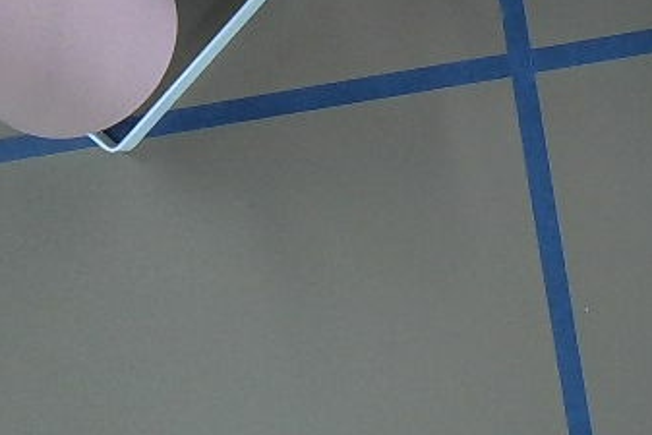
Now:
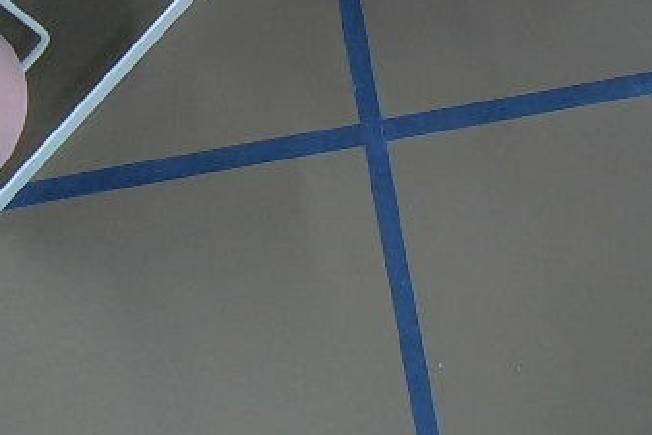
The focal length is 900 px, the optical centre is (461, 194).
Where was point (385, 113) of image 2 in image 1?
[535, 42]
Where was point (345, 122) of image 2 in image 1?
[492, 52]
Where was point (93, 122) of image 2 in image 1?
[233, 49]
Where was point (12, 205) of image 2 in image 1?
[153, 134]
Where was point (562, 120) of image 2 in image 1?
out of view
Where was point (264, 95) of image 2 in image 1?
[407, 22]
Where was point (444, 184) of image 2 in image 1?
[595, 119]
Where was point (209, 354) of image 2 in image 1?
[349, 290]
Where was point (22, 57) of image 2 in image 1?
out of view
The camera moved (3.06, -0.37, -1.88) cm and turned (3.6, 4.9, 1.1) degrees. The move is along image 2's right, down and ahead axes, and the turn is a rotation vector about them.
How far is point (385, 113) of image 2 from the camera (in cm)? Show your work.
Same point in image 1: (535, 42)
Lens distortion: small
With the camera's turn undone = (535, 42) rotated by (-3.6, -4.9, -1.1) degrees = (455, 99)
Shift in x = 455 − 385 = 70 px
Pixels from centre = 455 − 461 = -6 px
Depth = (focal length × move right − pixels from centre × move ahead) / shift = (900 × 3.06 − (-6) × (-1.88)) / 70 = (2754 − 11.28) / 70 = 2742.72 / 70 = 39.2 cm
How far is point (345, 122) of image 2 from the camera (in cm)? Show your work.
Same point in image 1: (492, 52)
Lens distortion: small
With the camera's turn undone = (492, 52) rotated by (-3.6, -4.9, -1.1) degrees = (413, 110)
Shift in x = 413 − 345 = 68 px
Pixels from centre = 413 − 461 = -48 px
Depth = (focal length × move right − pixels from centre × move ahead) / shift = (900 × 3.06 − (-48) × (-1.88)) / 68 = (2754 − 90.24) / 68 = 2663.76 / 68 = 39.2 cm
